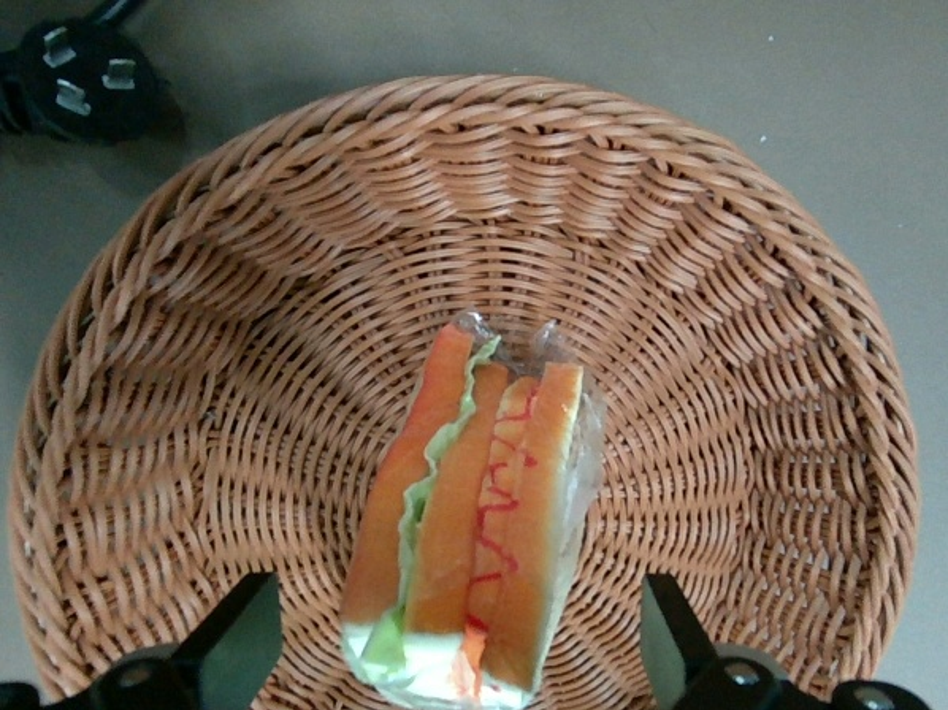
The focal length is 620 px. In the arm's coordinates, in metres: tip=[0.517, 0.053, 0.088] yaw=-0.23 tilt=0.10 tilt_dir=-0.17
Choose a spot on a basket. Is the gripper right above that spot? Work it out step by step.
Basket: at (233, 352)
Going straight down, the gripper lands at: (466, 585)
Gap right in the picture ≈ -0.080 m
Gap up in the picture ≈ 0.056 m
Picture right, in the arm's axes = (cos(yaw), sin(yaw)) = (cos(-0.23), sin(-0.23)) = (0.974, -0.228)
Picture up, in the arm's axes = (-sin(yaw), cos(yaw)) = (0.228, 0.974)
Move = gap right * picture right + gap up * picture up = -0.080 * (0.974, -0.228) + 0.056 * (0.228, 0.974) = (-0.065, 0.073) m
Goal = tip + move = (0.517, 0.053) + (-0.065, 0.073) = (0.452, 0.126) m
Length of the move = sqrt((-0.065)^2 + 0.073^2) = 0.098 m
Lined up (within 0.02 m)? 0.098 >= 0.02, so no
